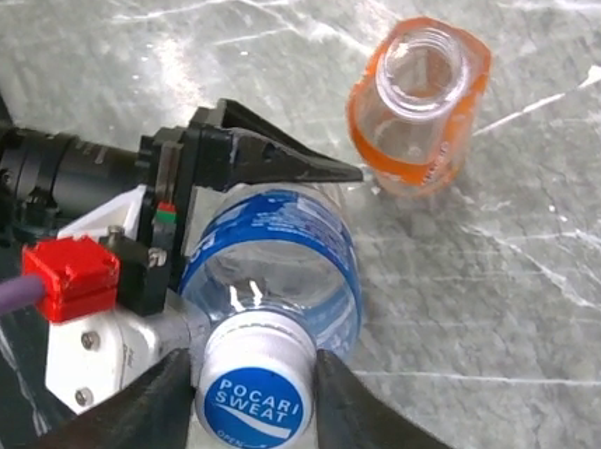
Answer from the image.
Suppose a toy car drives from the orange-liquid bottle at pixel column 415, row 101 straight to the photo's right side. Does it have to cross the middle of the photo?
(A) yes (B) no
B
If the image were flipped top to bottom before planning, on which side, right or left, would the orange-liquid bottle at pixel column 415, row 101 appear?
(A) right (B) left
A
